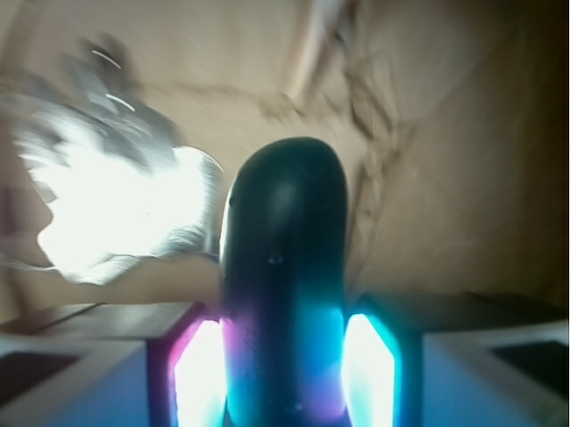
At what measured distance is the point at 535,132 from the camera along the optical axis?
78 millimetres

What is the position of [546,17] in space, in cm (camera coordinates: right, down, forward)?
(8.1, -5.9, 7.1)

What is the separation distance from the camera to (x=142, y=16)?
3.17 inches

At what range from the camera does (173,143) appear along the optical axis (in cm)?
8.3

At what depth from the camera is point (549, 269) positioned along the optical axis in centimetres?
8.1

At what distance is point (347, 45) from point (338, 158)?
31 millimetres

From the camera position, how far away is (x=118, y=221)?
83 millimetres

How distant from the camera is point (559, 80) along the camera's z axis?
0.074 m

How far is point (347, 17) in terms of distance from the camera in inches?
2.99

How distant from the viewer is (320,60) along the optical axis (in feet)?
0.259

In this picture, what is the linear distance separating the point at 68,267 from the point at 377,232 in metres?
0.092

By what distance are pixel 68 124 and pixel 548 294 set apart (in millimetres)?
153

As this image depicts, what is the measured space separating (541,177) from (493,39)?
0.042 metres

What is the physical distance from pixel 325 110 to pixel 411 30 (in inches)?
1.26

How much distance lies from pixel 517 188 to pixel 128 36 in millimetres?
122

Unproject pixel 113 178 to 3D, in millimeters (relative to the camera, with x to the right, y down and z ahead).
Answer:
(-45, -11, 82)

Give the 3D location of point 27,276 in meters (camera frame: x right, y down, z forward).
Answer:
(-0.077, 0.018, 0.087)

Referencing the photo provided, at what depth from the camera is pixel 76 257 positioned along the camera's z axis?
8.4cm
